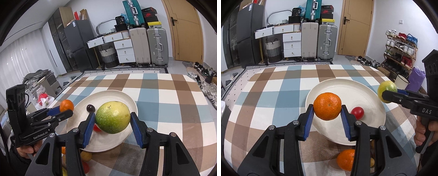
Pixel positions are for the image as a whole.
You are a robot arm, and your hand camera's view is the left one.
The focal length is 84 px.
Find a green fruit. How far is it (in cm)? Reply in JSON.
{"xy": [112, 117], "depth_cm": 10.4}
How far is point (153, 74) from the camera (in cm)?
36.5
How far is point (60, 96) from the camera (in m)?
0.46
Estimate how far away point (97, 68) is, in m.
2.25
